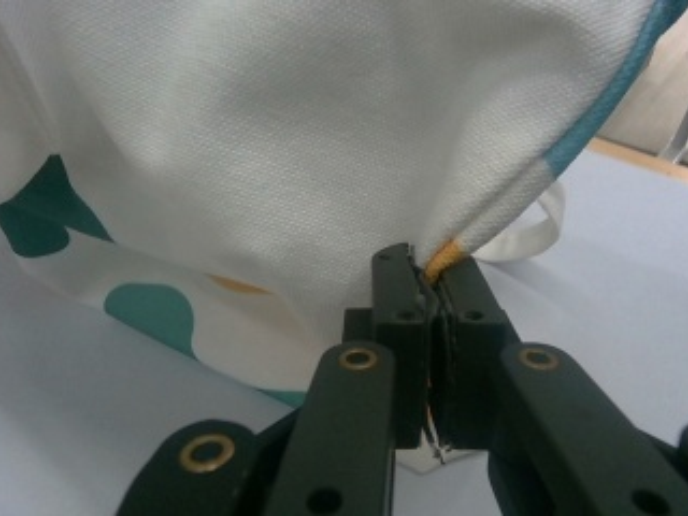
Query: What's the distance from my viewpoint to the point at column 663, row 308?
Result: About 10.0 inches
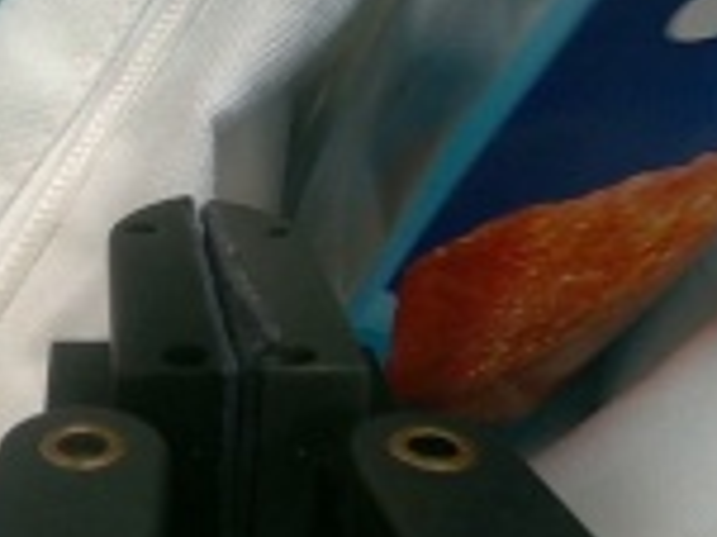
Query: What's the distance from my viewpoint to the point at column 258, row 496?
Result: About 3.3 inches
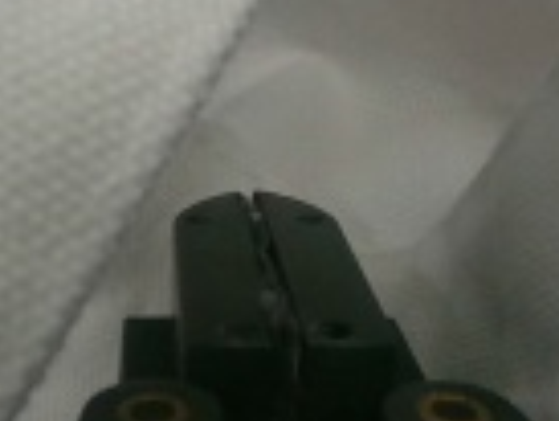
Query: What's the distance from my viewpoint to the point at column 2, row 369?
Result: About 2.8 inches
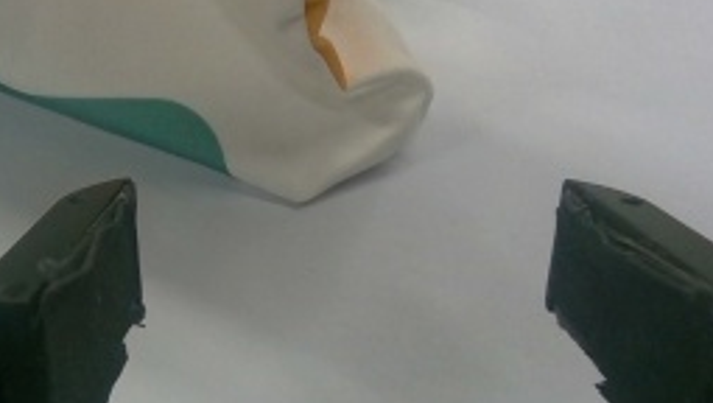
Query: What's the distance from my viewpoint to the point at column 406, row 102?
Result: About 7.3 inches
